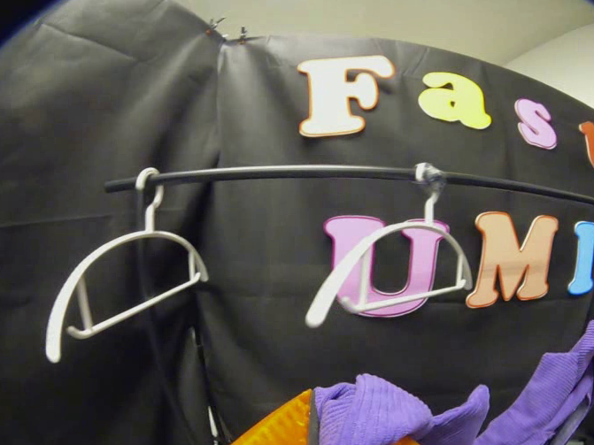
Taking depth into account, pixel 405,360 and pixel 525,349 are 42cm apart.
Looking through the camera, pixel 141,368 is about 44cm away.
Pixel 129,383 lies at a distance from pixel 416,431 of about 56cm.
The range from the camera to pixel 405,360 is 64cm.
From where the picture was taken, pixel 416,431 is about 8cm away.
